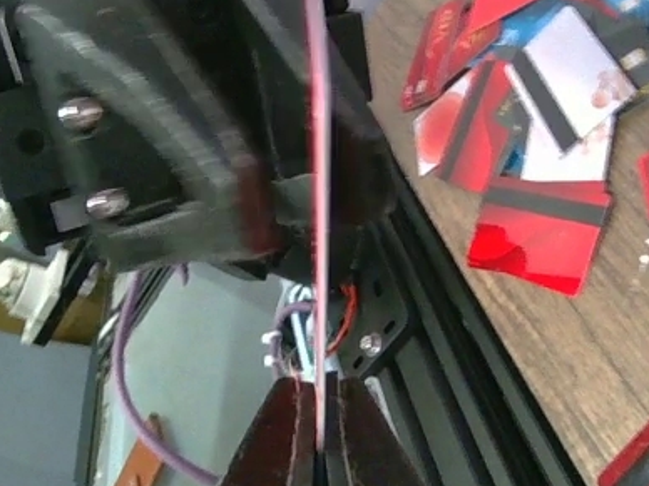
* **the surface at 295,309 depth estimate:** 54 cm
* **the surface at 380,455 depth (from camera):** 7 cm
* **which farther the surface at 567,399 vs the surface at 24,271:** the surface at 24,271
